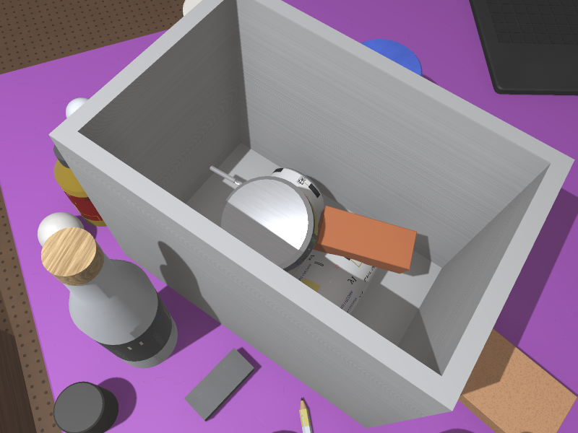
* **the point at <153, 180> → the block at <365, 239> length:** 0.203 metres
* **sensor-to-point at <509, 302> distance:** 0.527 metres
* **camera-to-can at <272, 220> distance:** 0.417 metres
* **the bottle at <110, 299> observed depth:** 0.322 metres
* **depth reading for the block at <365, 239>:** 0.445 metres
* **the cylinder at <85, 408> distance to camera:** 0.406 metres
